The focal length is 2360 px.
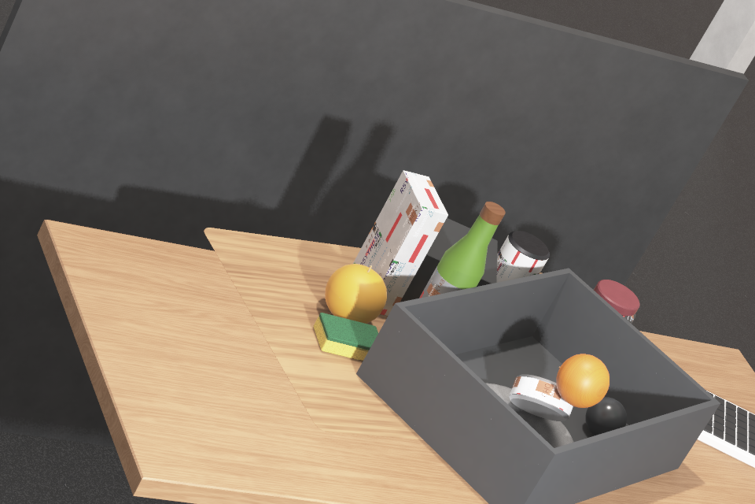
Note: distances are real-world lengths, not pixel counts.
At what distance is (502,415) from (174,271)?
1.593 ft

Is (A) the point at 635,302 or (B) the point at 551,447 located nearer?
(B) the point at 551,447

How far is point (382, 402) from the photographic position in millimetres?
3078

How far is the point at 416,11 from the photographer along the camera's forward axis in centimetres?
348.0

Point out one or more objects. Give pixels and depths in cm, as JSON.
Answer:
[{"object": "box", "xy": [403, 235], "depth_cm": 320.2}, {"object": "can", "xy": [539, 398], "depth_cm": 312.0}]

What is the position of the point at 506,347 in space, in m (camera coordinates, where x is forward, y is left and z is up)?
(3.340, -0.182, -0.135)

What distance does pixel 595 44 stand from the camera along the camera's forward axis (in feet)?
11.919

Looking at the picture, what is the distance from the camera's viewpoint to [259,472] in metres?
2.821

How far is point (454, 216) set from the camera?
3.754 metres

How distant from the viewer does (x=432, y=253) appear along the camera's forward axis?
327.8 centimetres

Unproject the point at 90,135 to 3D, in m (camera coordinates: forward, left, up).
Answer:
(3.423, 0.415, 0.168)

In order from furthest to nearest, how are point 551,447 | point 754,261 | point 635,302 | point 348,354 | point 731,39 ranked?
1. point 731,39
2. point 754,261
3. point 635,302
4. point 348,354
5. point 551,447

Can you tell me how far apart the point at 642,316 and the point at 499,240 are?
129.9cm

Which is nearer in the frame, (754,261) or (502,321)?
(502,321)

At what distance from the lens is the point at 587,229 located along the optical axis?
3867 millimetres

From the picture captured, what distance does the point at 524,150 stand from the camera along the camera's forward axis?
3.718 metres

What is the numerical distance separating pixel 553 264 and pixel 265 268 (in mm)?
799

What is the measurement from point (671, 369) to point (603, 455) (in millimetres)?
267
